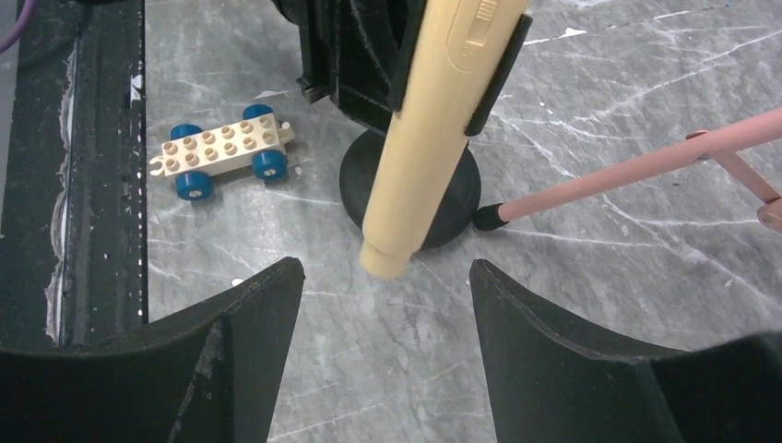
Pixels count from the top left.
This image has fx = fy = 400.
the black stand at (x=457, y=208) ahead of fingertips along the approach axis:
13.0 centimetres.
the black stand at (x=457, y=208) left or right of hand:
Right.
